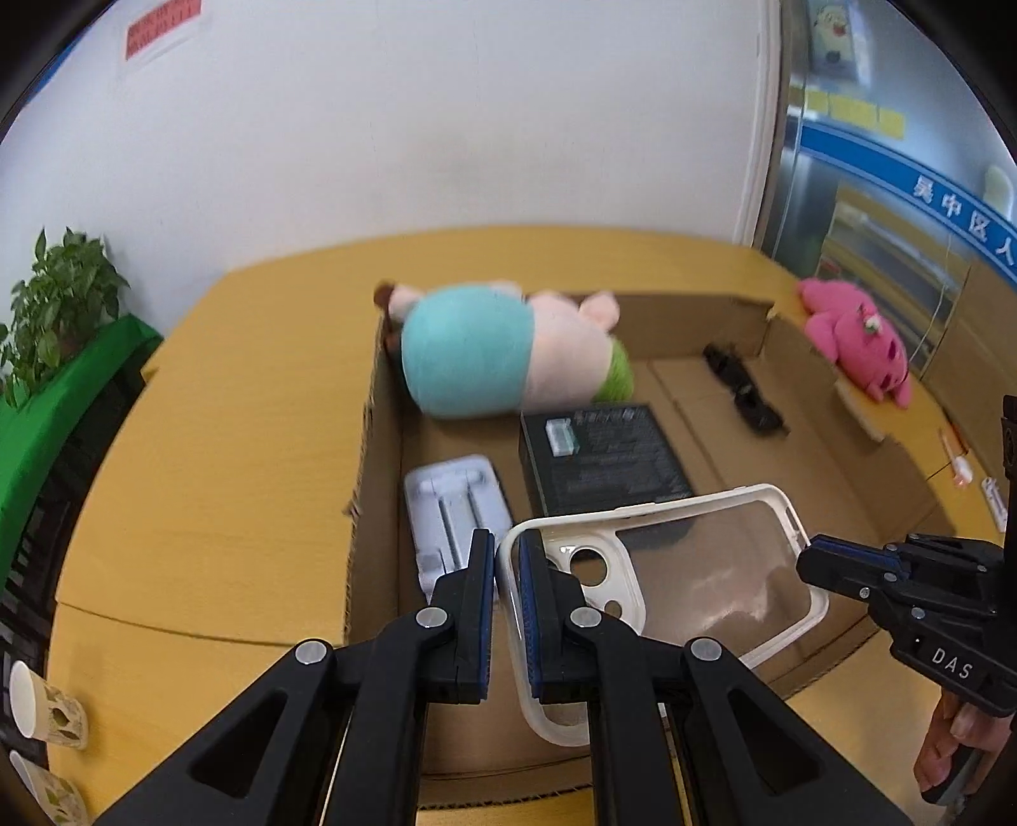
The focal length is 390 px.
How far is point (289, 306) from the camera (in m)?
0.53
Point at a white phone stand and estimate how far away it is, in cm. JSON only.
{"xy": [455, 514], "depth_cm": 24.7}
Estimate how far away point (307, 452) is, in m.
0.32
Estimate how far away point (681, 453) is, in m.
0.32
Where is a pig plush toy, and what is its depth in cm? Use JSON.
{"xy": [496, 356], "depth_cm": 26.9}
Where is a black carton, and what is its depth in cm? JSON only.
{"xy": [604, 458], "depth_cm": 24.9}
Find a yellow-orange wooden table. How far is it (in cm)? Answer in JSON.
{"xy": [191, 483], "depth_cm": 28.8}
